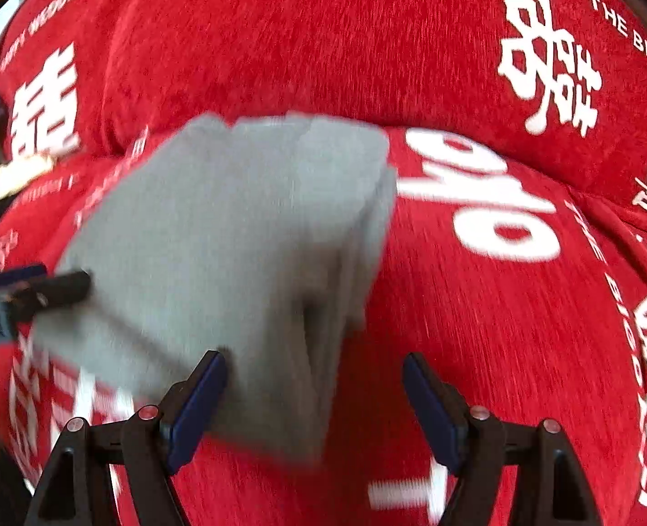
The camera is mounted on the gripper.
What's the z-distance of the blurred grey folded cloth at [230, 255] from the camera?
a. 147 mm
b. 55 mm
c. 240 mm
d. 89 mm
-> a
Distance, the blurred grey folded cloth at [230, 255] to the red printed cover at [480, 314]?
a. 73 mm
b. 149 mm
-> b
Let me check the distance from pixel [256, 379] to pixel [439, 325].
a. 101 mm
b. 170 mm
-> a
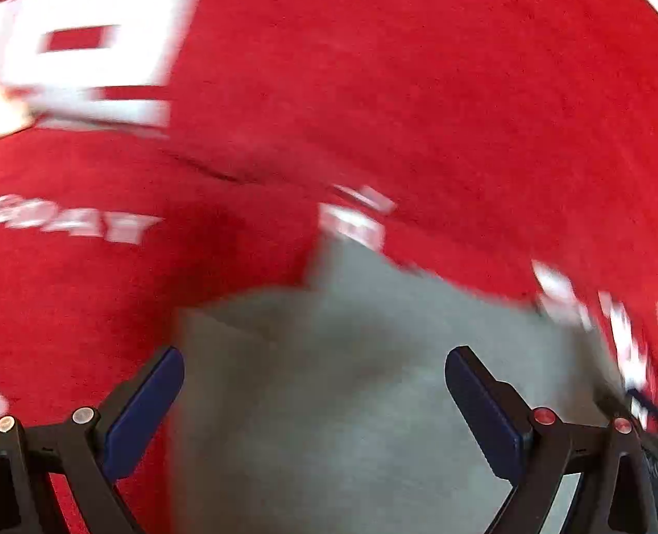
What's the z-distance of the small grey garment at [363, 395] from the camera?
a. 153 mm
b. 226 mm
-> a
Distance, the red cloth at [389, 84] to pixel [282, 207]?
a. 33 mm
b. 62 mm
c. 118 mm
-> c
Let me check the distance from pixel [134, 355] to the small grey garment at [363, 395].
a. 31 mm
b. 128 mm
c. 50 mm
d. 80 mm
-> b
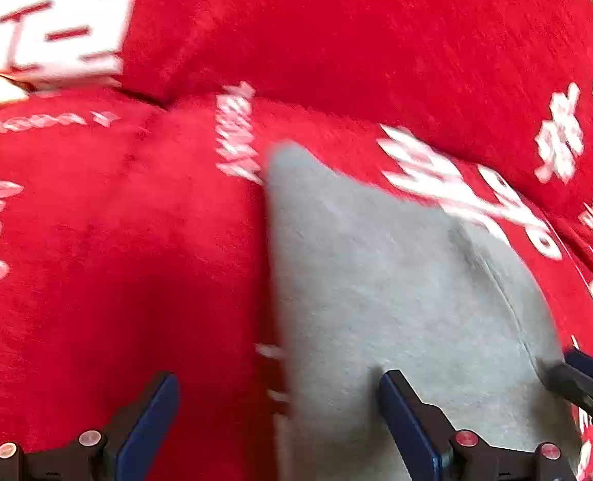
What's the z-distance of the grey cloth at [378, 324] from the camera?
a. 241 mm
b. 86 mm
c. 144 mm
d. 403 mm
-> c
Distance, the grey cloth at [378, 324] to pixel [5, 325]?
a. 372 mm
b. 229 mm
c. 605 mm
-> b
Let me check the distance from pixel [118, 214] to pixel [327, 438].
a. 221 mm
b. 376 mm
-> a
